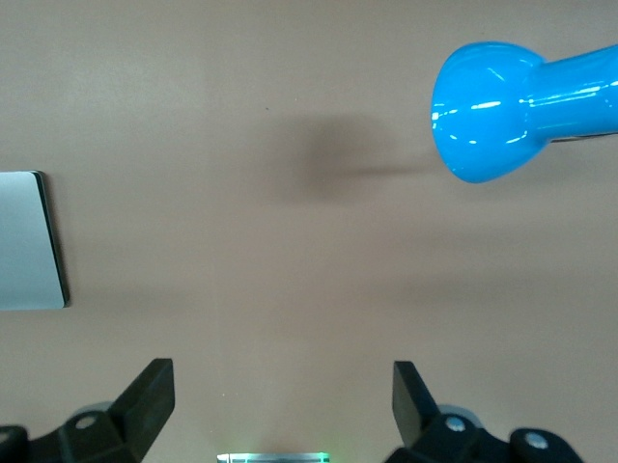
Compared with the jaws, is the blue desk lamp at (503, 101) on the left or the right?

Right for the blue desk lamp at (503, 101).

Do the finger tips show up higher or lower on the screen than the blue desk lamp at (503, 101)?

The finger tips are lower in the image.

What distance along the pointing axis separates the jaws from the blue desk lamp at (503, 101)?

About 123 millimeters along the axis.

